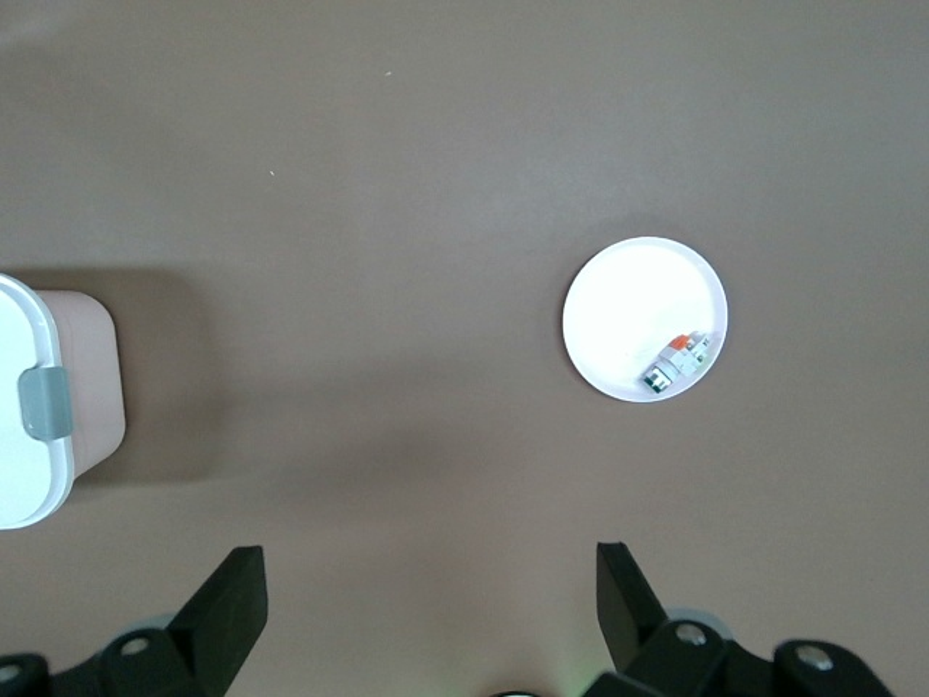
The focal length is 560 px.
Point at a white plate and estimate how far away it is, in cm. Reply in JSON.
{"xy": [646, 291], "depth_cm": 63.1}
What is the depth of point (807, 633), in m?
0.69
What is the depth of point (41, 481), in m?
0.51
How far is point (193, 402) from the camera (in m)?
0.66
